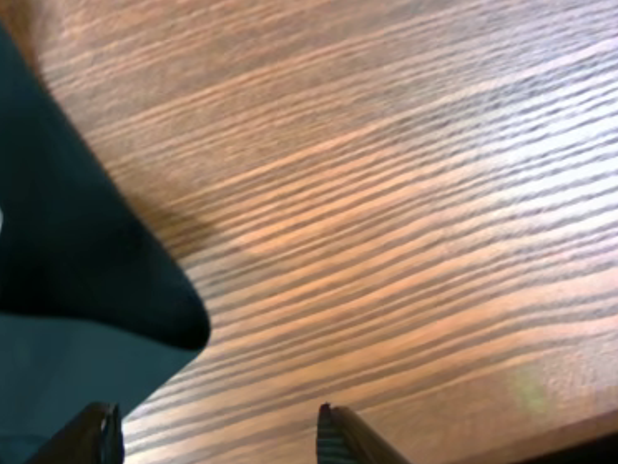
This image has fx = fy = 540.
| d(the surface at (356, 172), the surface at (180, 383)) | 0.128 meters |
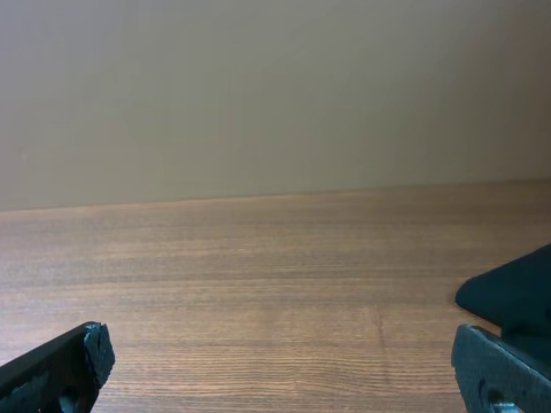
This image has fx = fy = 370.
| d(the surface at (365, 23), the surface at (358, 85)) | 0.082 meters |
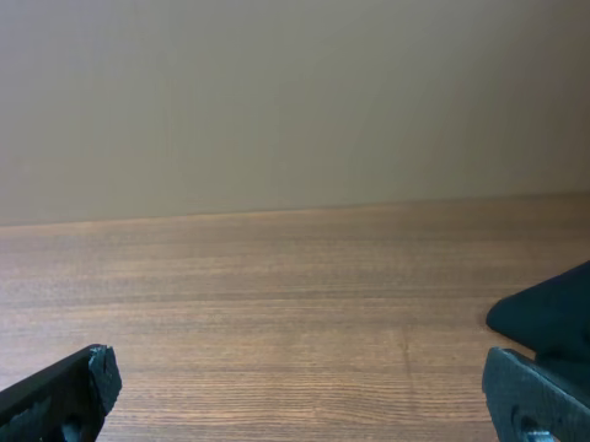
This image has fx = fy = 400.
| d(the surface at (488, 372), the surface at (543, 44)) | 0.556 meters |
